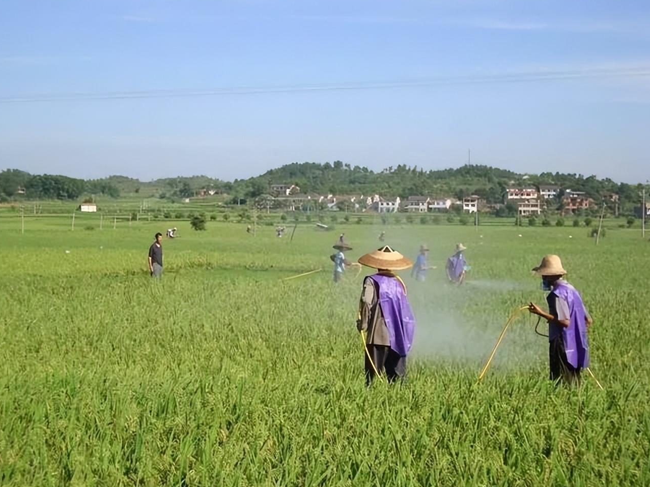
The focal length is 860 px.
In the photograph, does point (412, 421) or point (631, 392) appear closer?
point (412, 421)

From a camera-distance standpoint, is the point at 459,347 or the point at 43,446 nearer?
the point at 43,446

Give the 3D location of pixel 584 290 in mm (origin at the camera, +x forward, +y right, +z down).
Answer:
(20727, 6218, 1130)

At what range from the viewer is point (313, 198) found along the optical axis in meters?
51.2

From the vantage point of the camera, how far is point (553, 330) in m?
7.90

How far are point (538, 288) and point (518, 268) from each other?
24.1 feet

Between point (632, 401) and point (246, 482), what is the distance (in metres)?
3.81

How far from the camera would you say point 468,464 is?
5185 mm

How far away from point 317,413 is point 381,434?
2.02 feet

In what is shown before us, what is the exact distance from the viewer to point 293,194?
180 feet

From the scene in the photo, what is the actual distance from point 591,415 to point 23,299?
38.0 ft

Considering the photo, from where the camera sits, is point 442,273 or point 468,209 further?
point 468,209

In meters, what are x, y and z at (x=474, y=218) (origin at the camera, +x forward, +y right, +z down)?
(55.51, 9.61, -1.62)

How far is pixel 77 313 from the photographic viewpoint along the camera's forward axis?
43.2 ft

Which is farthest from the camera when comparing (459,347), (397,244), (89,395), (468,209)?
(468,209)

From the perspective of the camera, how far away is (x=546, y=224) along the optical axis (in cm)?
6681

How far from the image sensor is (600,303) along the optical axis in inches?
663

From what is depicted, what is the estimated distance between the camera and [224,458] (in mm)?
5123

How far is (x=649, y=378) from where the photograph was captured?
8.93 metres

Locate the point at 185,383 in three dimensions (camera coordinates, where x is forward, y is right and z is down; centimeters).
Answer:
(723, -117, 117)

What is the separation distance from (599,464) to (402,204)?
26960 mm

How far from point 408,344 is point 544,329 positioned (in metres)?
5.50

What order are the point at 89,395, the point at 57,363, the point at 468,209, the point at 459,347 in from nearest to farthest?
the point at 89,395, the point at 57,363, the point at 459,347, the point at 468,209
